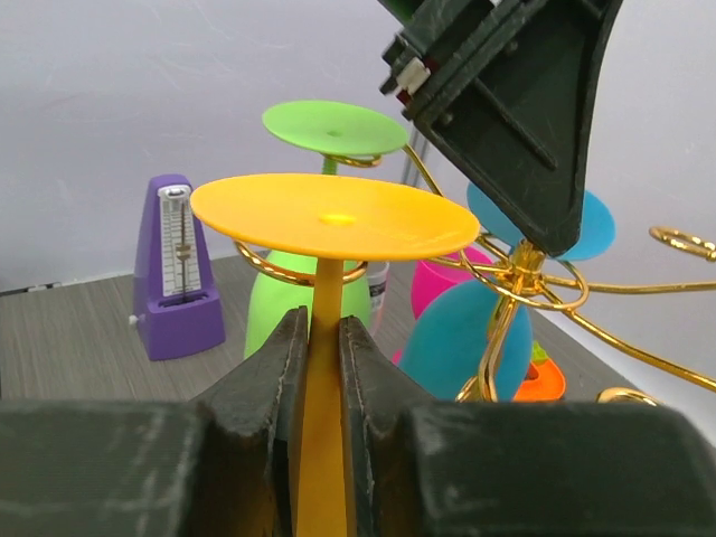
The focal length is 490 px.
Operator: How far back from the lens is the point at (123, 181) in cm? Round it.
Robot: Its depth is about 67 centimeters.
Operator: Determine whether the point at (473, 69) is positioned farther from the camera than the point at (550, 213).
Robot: no
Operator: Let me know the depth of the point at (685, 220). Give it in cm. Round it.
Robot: Its depth is about 60 centimeters.
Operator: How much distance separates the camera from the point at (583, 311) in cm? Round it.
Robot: About 73 centimeters from the camera.
